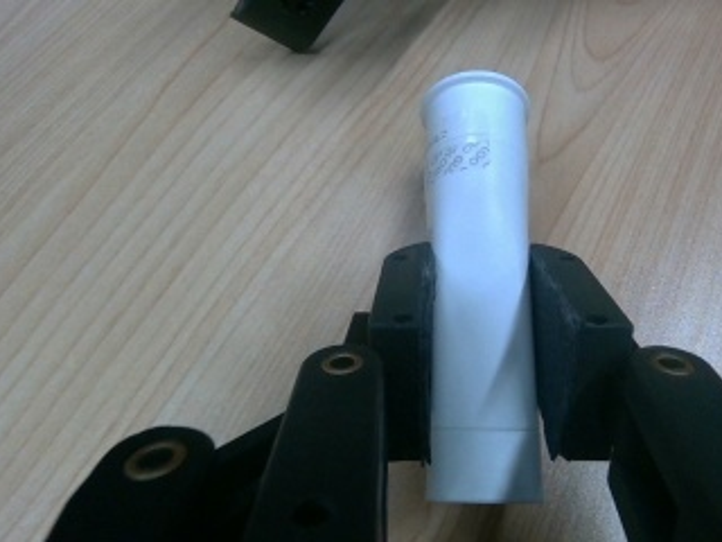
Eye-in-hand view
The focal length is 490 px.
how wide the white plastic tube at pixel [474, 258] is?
I'd say 1.8 cm.
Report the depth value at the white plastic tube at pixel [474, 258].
The camera is 9.3 cm from the white plastic tube at pixel [474, 258].
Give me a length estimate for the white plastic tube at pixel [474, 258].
Probably 8.4 cm.
